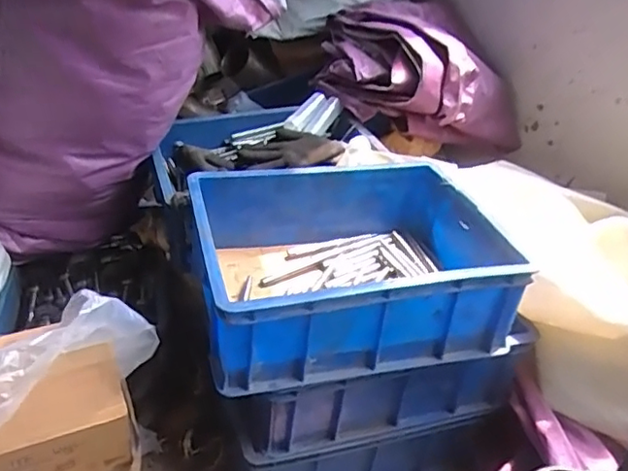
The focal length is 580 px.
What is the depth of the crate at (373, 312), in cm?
80.7
